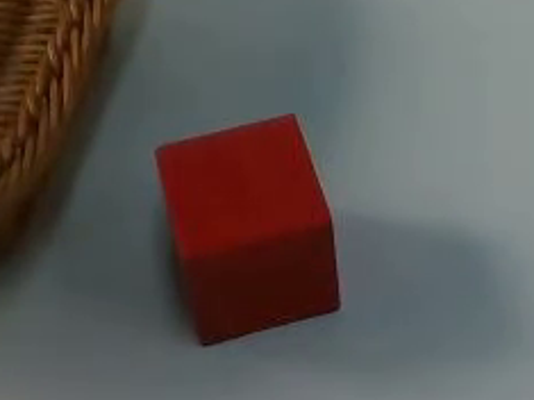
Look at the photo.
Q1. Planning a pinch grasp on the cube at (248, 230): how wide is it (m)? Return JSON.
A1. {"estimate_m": 0.052}

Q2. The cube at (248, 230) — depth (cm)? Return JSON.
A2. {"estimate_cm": 43.6}

